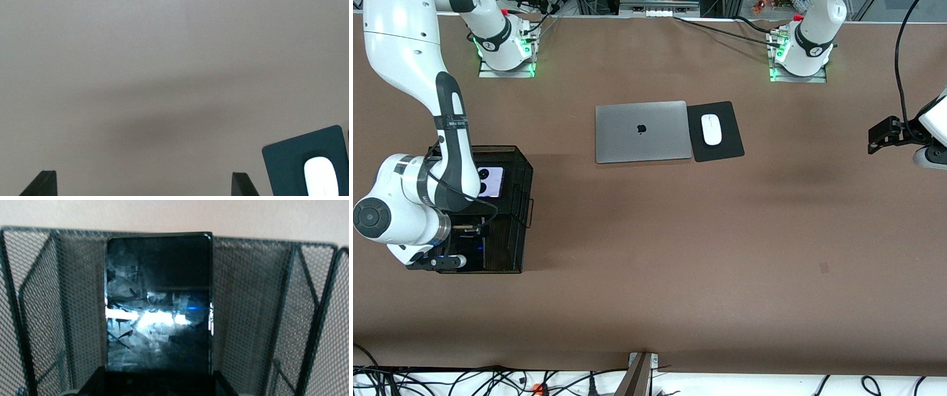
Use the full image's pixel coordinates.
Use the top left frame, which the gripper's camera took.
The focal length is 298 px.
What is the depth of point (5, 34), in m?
0.549
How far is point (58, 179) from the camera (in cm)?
59.4
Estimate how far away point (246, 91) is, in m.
0.567
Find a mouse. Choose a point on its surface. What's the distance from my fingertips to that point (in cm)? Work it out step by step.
Where the fingertips would meet: pixel (145, 179), depth ≈ 16.4 cm
Mouse: pixel (321, 182), depth ≈ 57.8 cm
Ahead = object depth - fingertip depth = 57.8 - 16.4 = 41.4 cm
Right of the fingertips ≈ 32.0 cm
Down from the fingertips ≈ 16.5 cm
Distance = √(ahead² + right² + down²) = √(41.4² + 32.0² + 16.5²) = 54.9 cm
